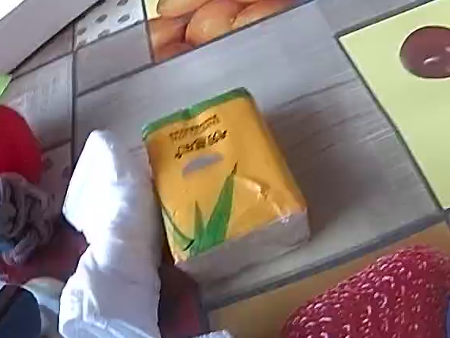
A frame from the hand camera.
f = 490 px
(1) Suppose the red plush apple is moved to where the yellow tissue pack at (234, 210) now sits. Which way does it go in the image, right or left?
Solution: right
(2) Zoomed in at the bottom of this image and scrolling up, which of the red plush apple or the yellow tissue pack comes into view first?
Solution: the yellow tissue pack
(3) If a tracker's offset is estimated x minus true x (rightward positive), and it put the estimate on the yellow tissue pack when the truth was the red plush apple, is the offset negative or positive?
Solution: positive
